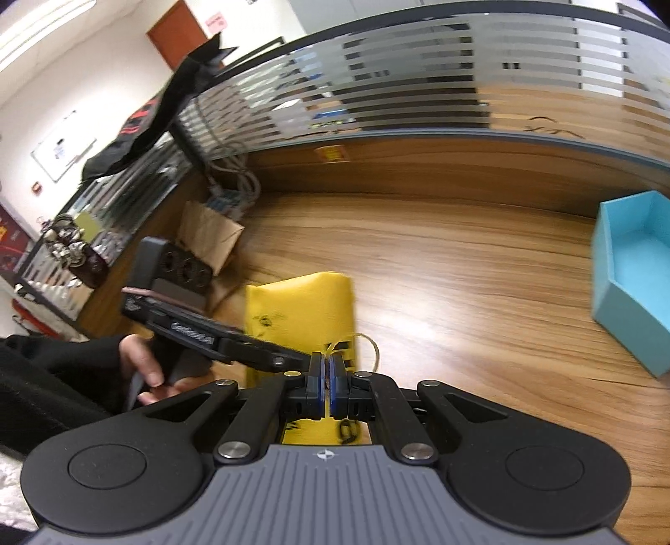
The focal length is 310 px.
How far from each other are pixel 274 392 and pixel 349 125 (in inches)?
22.18

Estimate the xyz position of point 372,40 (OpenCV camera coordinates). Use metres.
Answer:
(0.070, -0.373, 0.370)

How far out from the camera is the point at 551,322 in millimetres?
324

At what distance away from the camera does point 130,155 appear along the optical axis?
0.500m

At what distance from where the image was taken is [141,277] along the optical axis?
0.242 metres

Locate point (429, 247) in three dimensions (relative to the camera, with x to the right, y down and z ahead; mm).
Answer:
(168, -60, 494)

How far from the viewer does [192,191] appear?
85.2cm

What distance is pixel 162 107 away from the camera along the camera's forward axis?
1.596 feet

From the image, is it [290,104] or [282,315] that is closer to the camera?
[282,315]

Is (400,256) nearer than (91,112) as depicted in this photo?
Yes

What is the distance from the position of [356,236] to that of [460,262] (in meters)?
0.211

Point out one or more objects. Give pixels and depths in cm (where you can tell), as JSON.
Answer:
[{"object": "brown paper bag", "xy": [210, 235], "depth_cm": 66.2}, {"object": "light blue hexagonal box", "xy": [628, 268]}, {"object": "thin yellow rubber band", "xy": [375, 347]}, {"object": "bag roll", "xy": [302, 310], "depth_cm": 21.3}, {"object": "striped glass partition", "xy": [419, 97]}]

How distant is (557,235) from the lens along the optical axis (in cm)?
39.1

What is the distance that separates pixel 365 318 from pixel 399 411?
15.36 inches

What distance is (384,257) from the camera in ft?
1.713

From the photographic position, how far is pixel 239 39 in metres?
2.386

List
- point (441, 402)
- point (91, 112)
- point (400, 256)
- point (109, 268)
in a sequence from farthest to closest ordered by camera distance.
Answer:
point (91, 112) > point (109, 268) > point (400, 256) > point (441, 402)

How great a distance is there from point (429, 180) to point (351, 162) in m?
0.163
